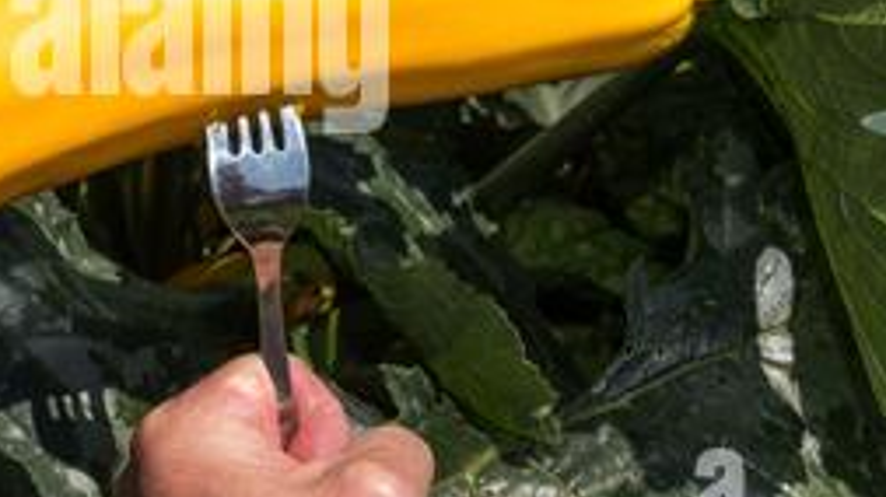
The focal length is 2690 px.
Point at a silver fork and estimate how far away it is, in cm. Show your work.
Location: (264, 222)
Opposite edges: (257, 117), (285, 446)
Span in the image = √((285 - 257)² + (446 - 117)²) = 330 px
Actual span ≈ 9.6 cm
Depth = focal length × actual span / span in the image = 2690 × 9.6 / 330 = 78.3 cm
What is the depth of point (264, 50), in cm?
77.8
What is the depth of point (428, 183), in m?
0.980
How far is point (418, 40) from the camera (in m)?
0.798
